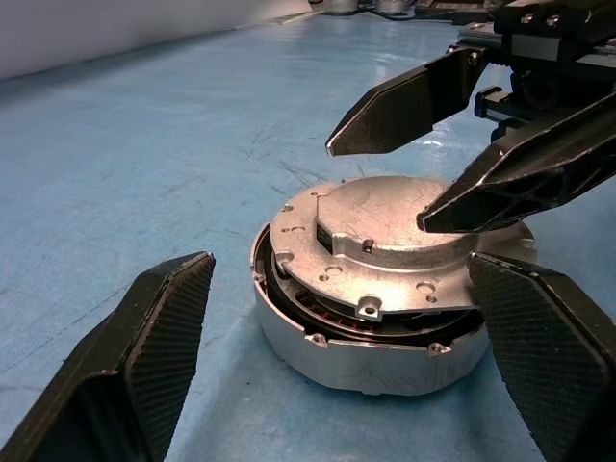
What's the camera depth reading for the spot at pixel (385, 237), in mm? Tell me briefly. I'd estimate 115mm.
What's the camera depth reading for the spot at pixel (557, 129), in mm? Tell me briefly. I'd estimate 100mm.
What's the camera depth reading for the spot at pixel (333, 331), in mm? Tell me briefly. I'd estimate 111mm.
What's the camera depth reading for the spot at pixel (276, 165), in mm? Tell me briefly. I'd estimate 277mm.
